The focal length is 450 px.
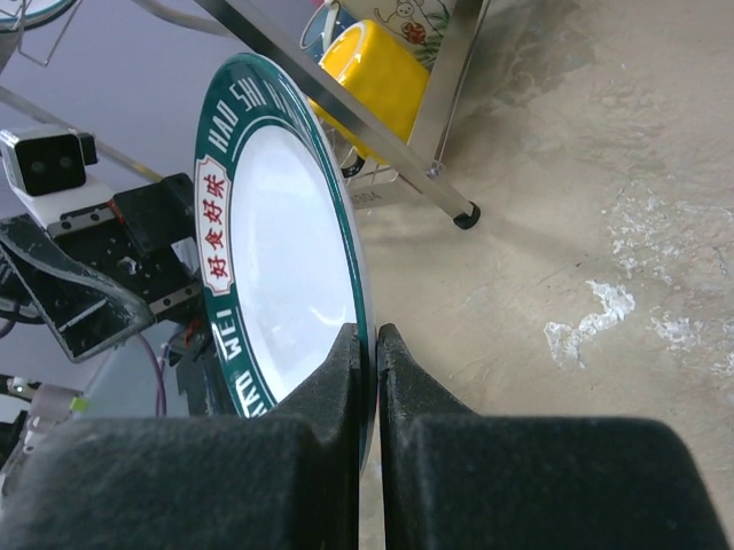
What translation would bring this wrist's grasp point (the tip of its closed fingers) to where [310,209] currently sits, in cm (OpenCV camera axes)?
(-2.6, -4.6, 3.8)

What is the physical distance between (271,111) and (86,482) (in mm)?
179

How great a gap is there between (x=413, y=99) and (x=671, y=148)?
0.182 meters

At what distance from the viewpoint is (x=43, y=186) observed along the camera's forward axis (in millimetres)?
308

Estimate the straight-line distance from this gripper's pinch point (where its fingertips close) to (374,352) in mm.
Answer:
30

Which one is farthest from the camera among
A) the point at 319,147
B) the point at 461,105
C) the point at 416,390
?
the point at 461,105

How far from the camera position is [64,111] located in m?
0.762

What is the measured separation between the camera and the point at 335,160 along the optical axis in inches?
5.03

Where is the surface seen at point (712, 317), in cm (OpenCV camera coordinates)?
(17.1, 1.9, 22.5)

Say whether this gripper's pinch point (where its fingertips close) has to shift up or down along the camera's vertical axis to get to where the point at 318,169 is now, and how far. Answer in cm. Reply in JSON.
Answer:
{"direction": "up", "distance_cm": 5.8}

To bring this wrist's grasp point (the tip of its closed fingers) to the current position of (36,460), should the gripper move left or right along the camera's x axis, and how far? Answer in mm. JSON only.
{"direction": "left", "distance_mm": 24}

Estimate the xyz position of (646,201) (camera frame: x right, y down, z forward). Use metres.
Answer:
(0.166, -0.049, 0.273)

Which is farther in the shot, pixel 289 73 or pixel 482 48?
pixel 482 48

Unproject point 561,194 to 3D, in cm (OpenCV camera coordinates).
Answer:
(13.3, -6.2, 31.9)

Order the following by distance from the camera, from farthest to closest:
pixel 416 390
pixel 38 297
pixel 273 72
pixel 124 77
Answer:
pixel 124 77 → pixel 38 297 → pixel 273 72 → pixel 416 390

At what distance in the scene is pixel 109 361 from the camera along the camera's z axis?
3.490 ft

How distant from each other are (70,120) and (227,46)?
0.994 feet

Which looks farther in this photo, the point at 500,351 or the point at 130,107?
the point at 130,107

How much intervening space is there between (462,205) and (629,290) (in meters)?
0.141

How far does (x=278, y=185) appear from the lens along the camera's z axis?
210mm

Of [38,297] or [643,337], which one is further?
[38,297]

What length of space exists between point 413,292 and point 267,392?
171 mm

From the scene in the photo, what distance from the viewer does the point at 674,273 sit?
245mm

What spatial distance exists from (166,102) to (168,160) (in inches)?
4.24

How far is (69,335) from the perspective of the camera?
0.284 m

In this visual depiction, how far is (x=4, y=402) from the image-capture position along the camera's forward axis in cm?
118.3

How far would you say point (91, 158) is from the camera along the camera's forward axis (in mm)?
333
